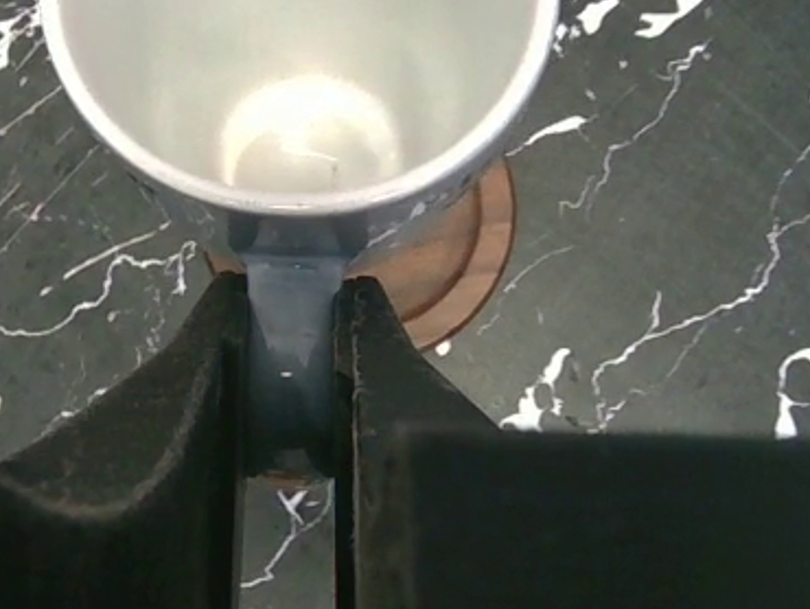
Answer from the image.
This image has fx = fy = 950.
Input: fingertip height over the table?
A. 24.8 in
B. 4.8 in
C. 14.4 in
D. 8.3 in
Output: B
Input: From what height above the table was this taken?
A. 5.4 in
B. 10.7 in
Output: B
